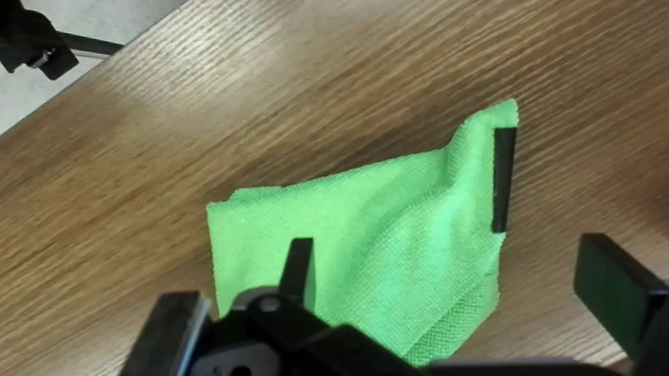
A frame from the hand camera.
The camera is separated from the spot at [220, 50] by 245 mm.
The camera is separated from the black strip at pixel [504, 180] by 233 mm.
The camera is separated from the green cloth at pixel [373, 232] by 250 mm.
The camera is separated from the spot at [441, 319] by 253 mm.
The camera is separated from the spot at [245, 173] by 256 mm.
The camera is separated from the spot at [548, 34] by 228 mm.
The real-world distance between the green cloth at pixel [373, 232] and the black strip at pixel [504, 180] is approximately 71 mm.
